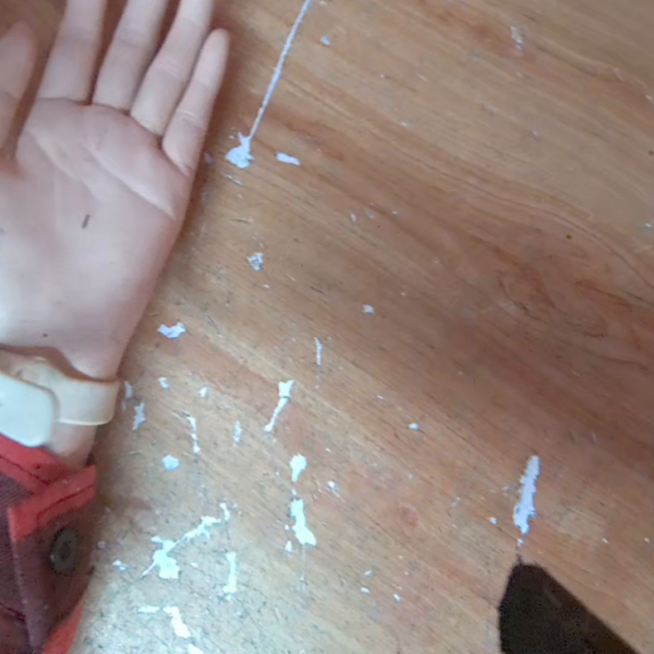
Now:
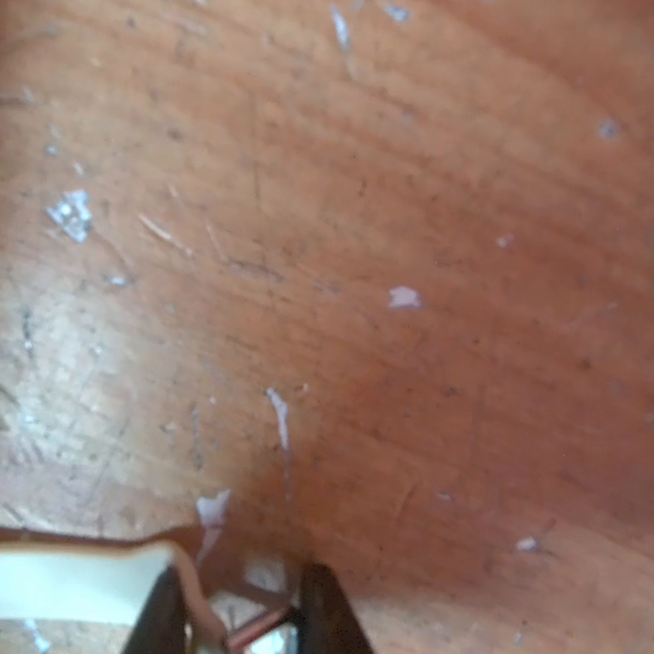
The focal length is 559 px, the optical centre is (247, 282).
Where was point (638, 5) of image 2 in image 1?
[449, 227]
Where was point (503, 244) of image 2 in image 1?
[406, 297]
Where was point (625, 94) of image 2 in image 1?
[446, 253]
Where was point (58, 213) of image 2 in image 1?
[252, 260]
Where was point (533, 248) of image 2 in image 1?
[416, 300]
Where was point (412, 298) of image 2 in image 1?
[373, 311]
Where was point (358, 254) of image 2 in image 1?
[355, 292]
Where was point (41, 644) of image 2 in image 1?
[196, 449]
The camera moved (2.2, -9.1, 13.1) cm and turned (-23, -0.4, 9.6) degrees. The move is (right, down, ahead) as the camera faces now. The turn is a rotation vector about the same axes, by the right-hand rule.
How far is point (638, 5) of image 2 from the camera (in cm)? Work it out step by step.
Same point in image 1: (449, 227)
Lens distortion: small, but non-square pixels can throw off triangulation
Estimated depth ≈ 7.4 cm
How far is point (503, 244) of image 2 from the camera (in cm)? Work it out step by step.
Same point in image 1: (406, 297)
Lens distortion: small
Corrected for the turn = (406, 297) rotated by (23, 0.4, -9.6) degrees = (404, 32)
Disparity in y = 32 - 244 = -212 px
Pixels from centre = 32 - 282 = -250 px
Depth = (focal length * move down - pixels from centre * move ahead) / disparity = (559 * (-9.1) - (-250) * 13.1) / (-212) = (-5086.9 - (-3275)) / (-212) = -1811.9 / (-212) = 8.5 cm
